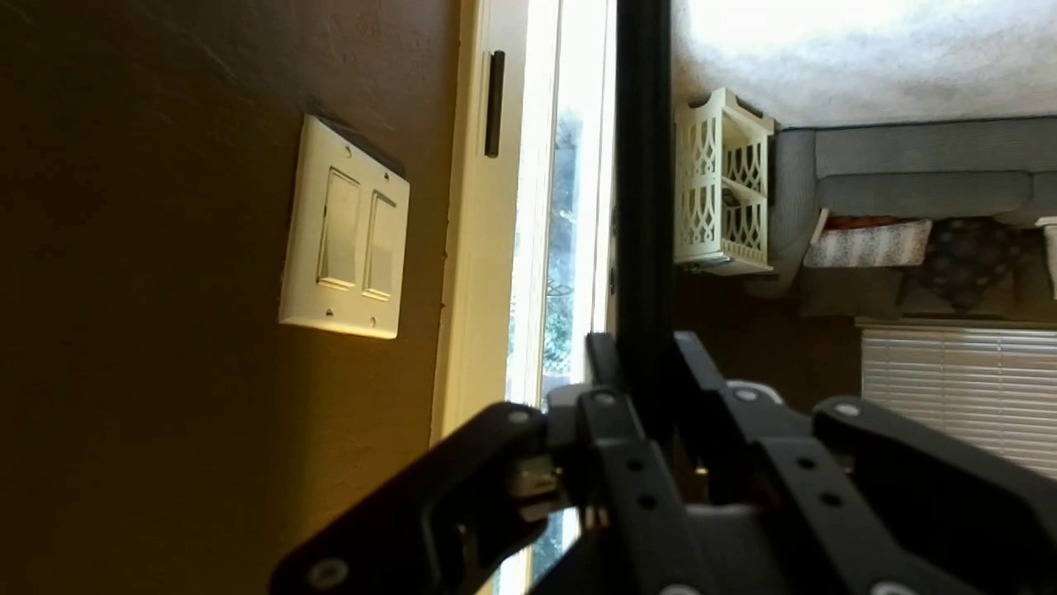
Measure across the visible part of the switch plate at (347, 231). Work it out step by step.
Actual span ≈ 11.3 cm
Edges: (336, 331), (359, 150)
Span in the image = √((359 − 336)² + (331 − 150)²) = 182 px
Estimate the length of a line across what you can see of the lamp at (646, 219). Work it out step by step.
Actual span ≈ 1.4 cm
Edges: (615, 219), (672, 219)
Span in the image = 672 − 615 = 57 px
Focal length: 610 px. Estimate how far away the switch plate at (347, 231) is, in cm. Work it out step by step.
Depth = focal length × actual span ÷ span in the image = 610 × 11.3 ÷ 182 = 37.9 cm
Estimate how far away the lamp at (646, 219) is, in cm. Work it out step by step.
Depth = focal length × actual span ÷ span in the image = 610 × 1.4 ÷ 57 = 15.0 cm
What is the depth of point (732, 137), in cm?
285.7
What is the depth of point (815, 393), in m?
3.474
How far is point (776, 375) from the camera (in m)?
3.547
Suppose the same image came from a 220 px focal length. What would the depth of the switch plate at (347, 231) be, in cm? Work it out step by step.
Depth = focal length × actual span ÷ span in the image = 220 × 11.3 ÷ 182 = 13.7 cm
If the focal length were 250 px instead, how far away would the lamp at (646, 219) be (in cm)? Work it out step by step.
Depth = focal length × actual span ÷ span in the image = 250 × 1.4 ÷ 57 = 6.1 cm
